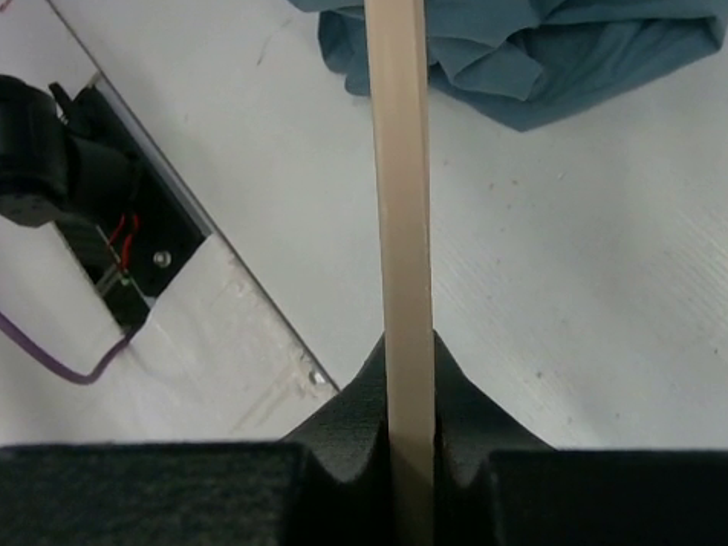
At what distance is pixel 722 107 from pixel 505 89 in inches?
5.05

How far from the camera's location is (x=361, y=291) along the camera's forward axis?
16.85 inches

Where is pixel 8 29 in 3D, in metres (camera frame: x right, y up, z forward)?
(-0.345, 0.237, 0.608)

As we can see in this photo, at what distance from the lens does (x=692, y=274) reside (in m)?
0.33

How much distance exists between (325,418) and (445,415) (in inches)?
0.71

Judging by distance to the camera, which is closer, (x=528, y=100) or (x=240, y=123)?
(x=528, y=100)

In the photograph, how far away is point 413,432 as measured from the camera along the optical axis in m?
0.09

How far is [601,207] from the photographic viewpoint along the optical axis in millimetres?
357

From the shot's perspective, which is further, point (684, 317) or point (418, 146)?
point (684, 317)

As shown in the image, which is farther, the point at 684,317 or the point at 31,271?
the point at 31,271

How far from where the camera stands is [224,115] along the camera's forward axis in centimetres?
49.4

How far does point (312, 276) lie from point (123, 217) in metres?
0.18

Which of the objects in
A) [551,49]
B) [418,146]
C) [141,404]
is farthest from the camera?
[141,404]

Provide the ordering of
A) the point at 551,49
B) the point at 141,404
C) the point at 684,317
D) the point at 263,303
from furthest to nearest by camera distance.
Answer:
the point at 141,404 > the point at 263,303 > the point at 551,49 > the point at 684,317

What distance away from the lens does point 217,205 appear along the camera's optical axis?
0.49m

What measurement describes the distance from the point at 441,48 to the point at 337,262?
0.18 metres

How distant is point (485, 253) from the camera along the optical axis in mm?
389

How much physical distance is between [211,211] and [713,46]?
0.37 m

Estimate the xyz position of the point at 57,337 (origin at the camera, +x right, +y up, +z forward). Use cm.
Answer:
(-27.0, -5.7, 55.6)

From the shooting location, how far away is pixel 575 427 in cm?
35.7

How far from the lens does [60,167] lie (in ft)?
1.41

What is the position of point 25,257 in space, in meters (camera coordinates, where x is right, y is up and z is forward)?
(-0.312, 0.014, 0.581)

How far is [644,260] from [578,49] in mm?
136
